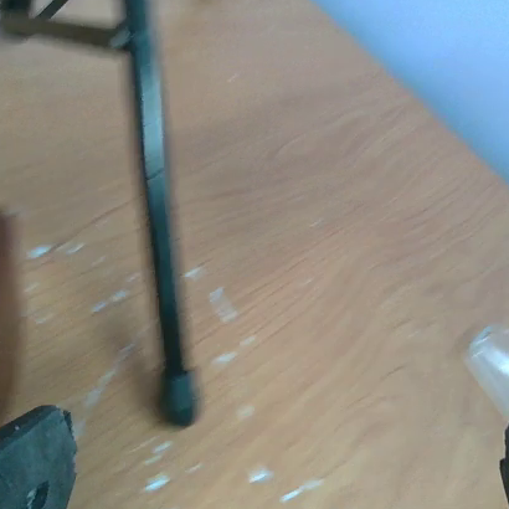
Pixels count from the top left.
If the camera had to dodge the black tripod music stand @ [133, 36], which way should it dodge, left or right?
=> Right.
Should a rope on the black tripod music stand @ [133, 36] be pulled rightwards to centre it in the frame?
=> Yes.
